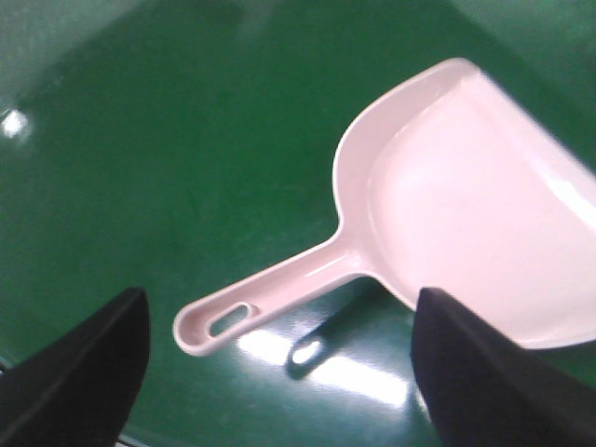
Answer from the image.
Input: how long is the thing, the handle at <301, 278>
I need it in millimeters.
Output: 122
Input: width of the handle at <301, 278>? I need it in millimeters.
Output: 28
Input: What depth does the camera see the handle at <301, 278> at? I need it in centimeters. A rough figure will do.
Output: 29
